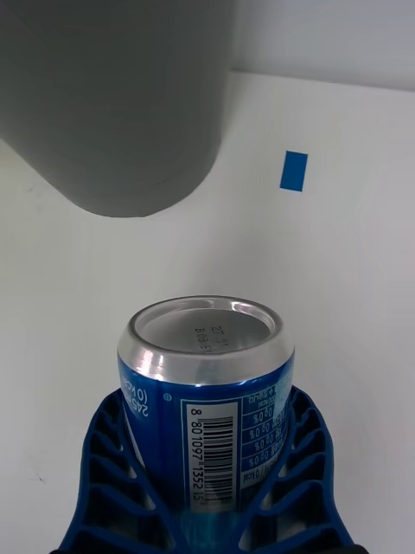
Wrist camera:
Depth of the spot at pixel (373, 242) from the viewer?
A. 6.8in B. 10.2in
B. 10.2in
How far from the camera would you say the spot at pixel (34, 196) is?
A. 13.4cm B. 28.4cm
B. 28.4cm
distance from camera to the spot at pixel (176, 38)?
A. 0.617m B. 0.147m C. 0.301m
B. 0.147m
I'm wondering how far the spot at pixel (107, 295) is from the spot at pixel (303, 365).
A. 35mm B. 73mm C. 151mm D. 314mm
C. 151mm
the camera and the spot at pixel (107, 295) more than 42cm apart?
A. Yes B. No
B. No
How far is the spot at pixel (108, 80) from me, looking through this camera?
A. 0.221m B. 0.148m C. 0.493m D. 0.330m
B. 0.148m
